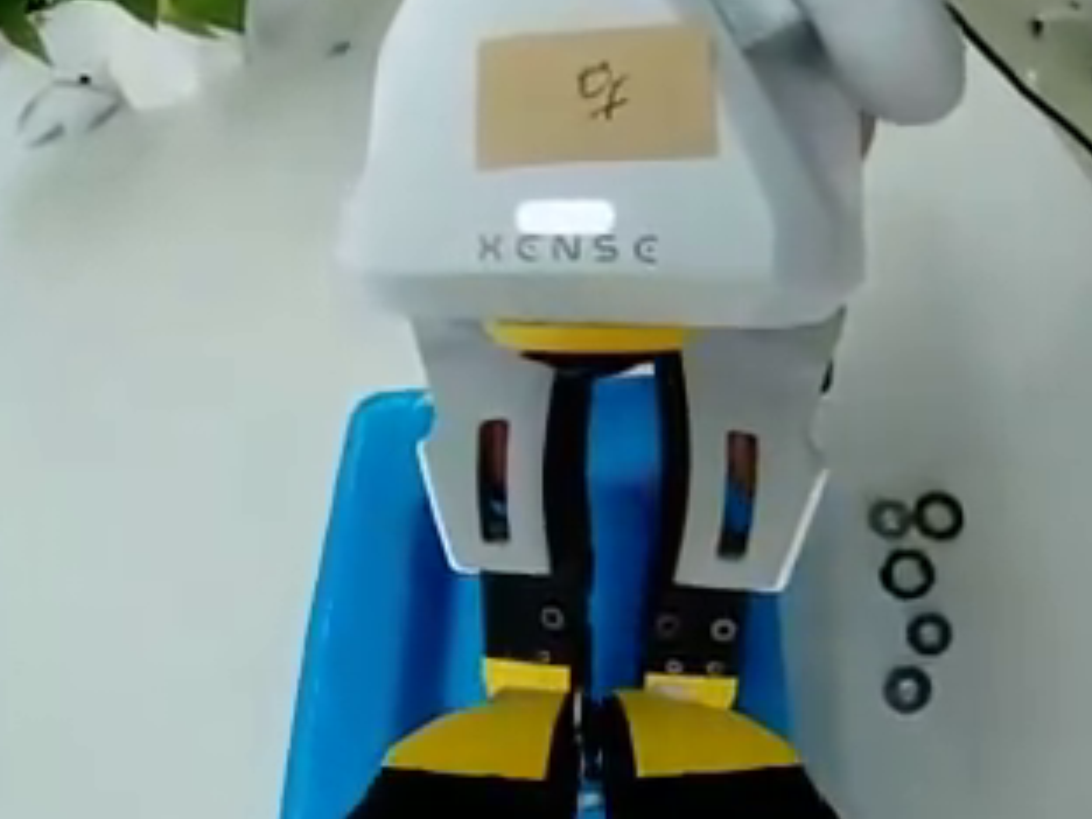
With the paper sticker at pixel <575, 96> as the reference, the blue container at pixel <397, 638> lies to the left in the picture.
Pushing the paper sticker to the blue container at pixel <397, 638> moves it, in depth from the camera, farther
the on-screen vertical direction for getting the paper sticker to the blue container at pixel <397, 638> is down
